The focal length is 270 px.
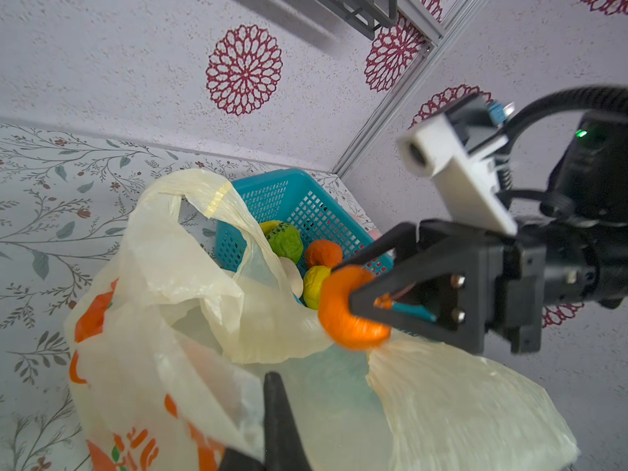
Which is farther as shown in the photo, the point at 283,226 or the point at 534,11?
the point at 534,11

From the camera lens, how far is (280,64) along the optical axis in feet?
1.899

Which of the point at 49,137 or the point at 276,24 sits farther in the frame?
the point at 276,24

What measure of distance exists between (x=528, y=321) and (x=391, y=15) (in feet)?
1.716

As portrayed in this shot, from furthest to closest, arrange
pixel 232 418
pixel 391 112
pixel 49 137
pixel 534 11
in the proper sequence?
pixel 391 112, pixel 534 11, pixel 49 137, pixel 232 418

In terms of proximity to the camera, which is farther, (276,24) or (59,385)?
(276,24)

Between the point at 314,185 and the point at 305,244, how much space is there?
0.378 feet

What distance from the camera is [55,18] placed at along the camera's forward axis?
1.043ft

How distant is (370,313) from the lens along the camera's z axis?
0.185m

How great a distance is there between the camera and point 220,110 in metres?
0.572

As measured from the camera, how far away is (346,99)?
30.17 inches

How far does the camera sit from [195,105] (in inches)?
20.86

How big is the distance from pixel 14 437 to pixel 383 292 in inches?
12.30

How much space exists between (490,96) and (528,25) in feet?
0.427

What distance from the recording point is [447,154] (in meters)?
0.188

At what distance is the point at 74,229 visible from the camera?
0.304 metres

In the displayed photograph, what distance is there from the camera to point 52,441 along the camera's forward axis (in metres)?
0.194

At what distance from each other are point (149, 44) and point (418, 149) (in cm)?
47.4

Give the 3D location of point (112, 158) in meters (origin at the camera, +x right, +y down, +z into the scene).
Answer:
(-0.346, -0.124, 0.409)

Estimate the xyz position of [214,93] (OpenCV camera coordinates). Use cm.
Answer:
(-21.1, -27.9, 53.7)

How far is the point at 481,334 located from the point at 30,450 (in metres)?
0.347

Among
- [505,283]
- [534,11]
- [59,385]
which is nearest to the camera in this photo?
[505,283]

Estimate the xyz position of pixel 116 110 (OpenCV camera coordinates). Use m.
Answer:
(-0.366, -0.220, 0.444)
